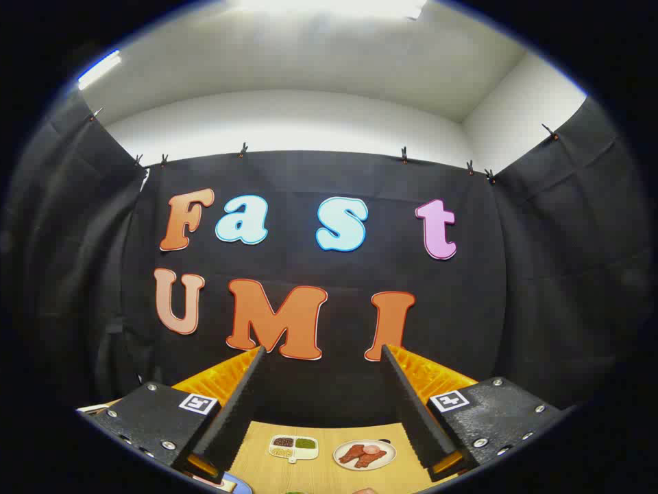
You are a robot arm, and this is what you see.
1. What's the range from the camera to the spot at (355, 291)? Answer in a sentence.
The distance from the camera to the spot at (355, 291) is 72 cm.
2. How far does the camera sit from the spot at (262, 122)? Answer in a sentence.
The z-distance from the camera to the spot at (262, 122) is 134 cm.
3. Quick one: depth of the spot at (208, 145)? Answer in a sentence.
Seen from the camera, the spot at (208, 145) lies at a depth of 126 cm.
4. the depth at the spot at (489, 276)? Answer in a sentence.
The distance between the lens and the spot at (489, 276) is 71 cm.
